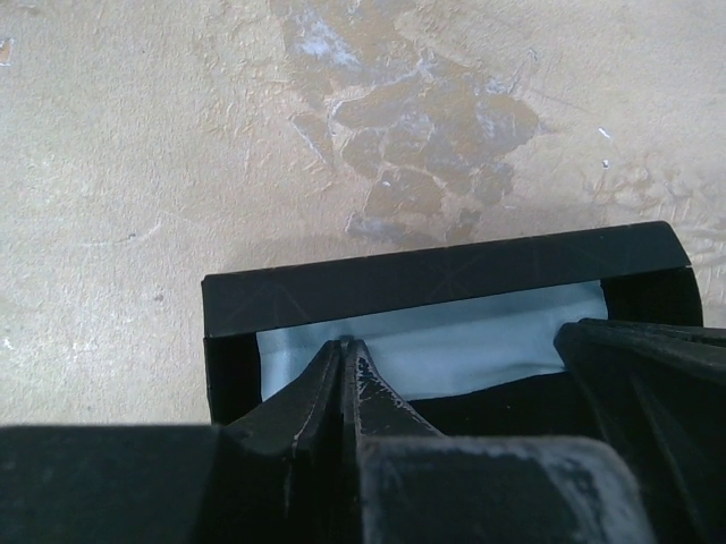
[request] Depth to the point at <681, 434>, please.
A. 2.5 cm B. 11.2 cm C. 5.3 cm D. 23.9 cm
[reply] B
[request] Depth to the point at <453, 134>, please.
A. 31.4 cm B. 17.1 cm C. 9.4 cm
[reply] B
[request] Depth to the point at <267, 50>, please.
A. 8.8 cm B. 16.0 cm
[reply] B
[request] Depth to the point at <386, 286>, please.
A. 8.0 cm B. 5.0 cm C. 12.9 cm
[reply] C
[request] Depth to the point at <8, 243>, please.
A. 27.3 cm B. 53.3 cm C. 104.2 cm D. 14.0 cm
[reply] D
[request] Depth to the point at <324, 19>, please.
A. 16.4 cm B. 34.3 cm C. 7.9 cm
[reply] A
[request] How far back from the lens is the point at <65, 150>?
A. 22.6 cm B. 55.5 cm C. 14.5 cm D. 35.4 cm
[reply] C
